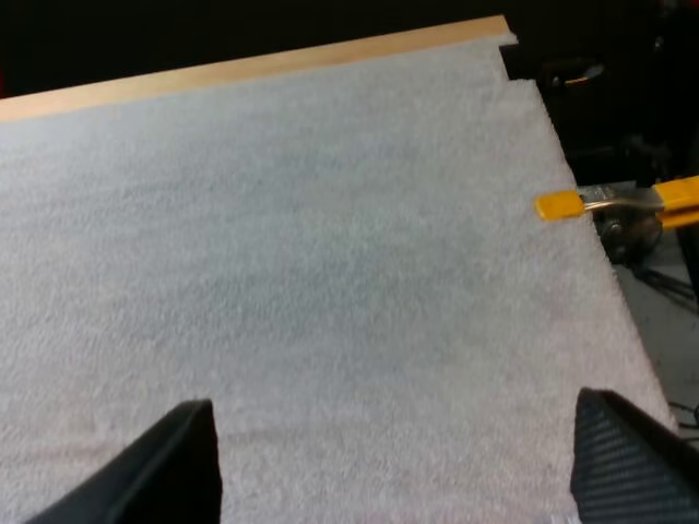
Q1. Distance from camera: which is greater, point 496,181 or point 4,486?
1) point 496,181
2) point 4,486
A1. 1) point 496,181

Q2. Distance from camera: which is greater, point 241,286 or point 400,445?
1) point 241,286
2) point 400,445
A2. 1) point 241,286

Q3. Distance from camera: which is greater, point 454,80 or point 466,216?
1) point 466,216
2) point 454,80
A3. 2) point 454,80

Q4. Give me the depth of point 596,145.
1) 12cm
2) 58cm
3) 126cm
4) 27cm
A4. 2) 58cm

Q5. Based on this photo, what's the distance between point 466,216 and point 454,80?
1) 9cm
2) 16cm
A5. 2) 16cm

